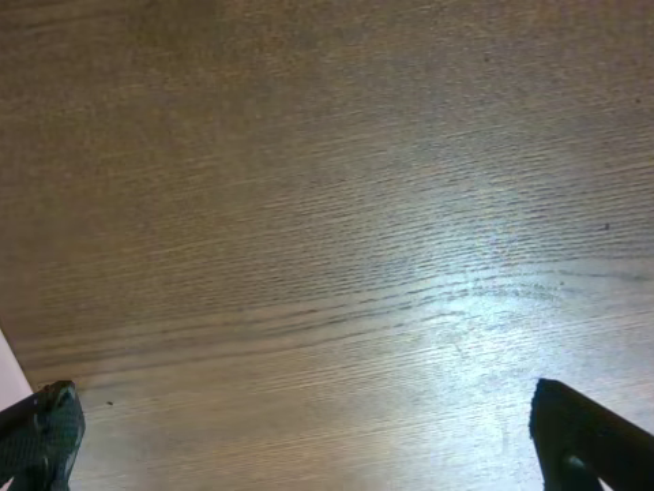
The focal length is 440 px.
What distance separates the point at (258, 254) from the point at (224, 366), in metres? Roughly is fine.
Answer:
I get 0.07 metres.
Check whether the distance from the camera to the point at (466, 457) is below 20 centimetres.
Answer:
No.
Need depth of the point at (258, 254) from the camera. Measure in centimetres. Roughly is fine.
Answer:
21 centimetres from the camera.
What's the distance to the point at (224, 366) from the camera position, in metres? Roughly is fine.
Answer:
It's about 0.23 metres away.
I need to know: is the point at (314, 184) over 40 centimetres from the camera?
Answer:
No.
